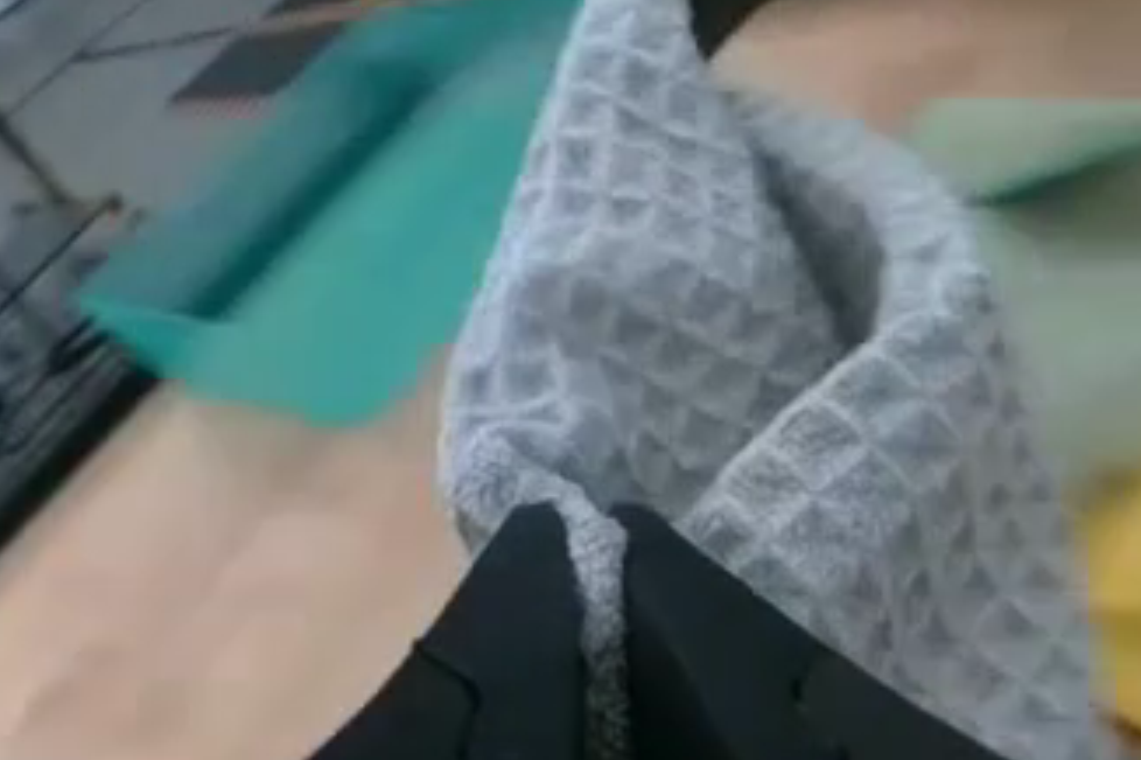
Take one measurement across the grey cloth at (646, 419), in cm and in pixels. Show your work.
Real size ≈ 6.4 cm
Endpoints: (446, 485), (995, 306)
Size in pixels = √((995 − 446)² + (485 − 306)²) = 577 px
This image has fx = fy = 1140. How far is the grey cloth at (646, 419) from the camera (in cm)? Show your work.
Depth = focal length × real size / size in pixels = 1140 × 6.4 / 577 = 12.6 cm
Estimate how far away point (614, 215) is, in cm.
13.5
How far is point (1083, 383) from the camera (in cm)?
27.6
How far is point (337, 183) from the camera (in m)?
0.652
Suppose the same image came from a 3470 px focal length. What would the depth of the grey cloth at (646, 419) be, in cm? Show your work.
Depth = focal length × real size / size in pixels = 3470 × 6.4 / 577 = 38.5 cm
